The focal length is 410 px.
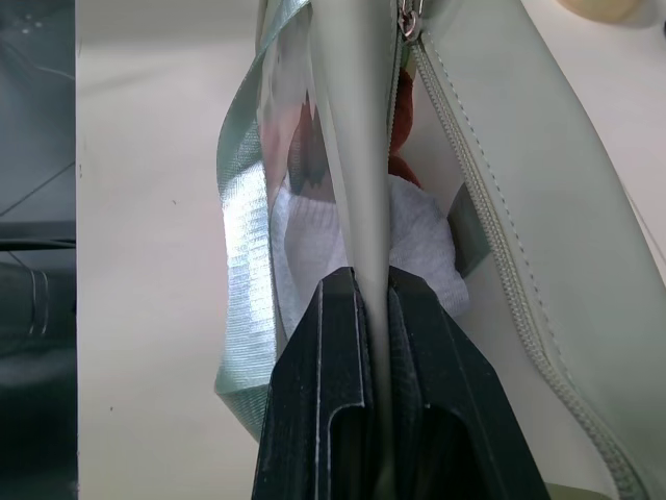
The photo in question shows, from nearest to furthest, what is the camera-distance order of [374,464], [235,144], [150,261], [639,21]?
1. [374,464]
2. [235,144]
3. [150,261]
4. [639,21]

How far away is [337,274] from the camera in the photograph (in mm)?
80

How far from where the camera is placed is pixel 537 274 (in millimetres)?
84

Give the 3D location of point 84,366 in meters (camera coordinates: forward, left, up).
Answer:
(0.212, 0.126, -0.061)

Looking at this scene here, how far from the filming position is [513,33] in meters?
0.101

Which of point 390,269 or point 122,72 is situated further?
point 122,72

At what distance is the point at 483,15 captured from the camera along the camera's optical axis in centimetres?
10.2

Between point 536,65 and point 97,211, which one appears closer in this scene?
point 536,65

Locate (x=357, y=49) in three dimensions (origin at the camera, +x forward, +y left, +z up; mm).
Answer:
(84, -6, 41)

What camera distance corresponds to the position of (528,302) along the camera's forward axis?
8.3 centimetres

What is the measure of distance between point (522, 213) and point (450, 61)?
0.041 metres

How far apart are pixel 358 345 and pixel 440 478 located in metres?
0.023

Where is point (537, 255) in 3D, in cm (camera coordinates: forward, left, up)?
(8.5, -4.4, -0.1)

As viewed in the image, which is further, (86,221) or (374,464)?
(86,221)

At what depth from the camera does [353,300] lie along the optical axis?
0.074m

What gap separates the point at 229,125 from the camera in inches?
6.04

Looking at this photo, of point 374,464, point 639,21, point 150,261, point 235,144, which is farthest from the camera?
point 639,21

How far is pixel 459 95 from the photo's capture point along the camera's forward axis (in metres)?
0.098

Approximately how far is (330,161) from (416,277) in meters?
0.030

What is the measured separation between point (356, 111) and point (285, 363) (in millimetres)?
50

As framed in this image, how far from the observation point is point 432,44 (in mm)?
101

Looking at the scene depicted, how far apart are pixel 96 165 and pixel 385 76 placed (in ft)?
0.768
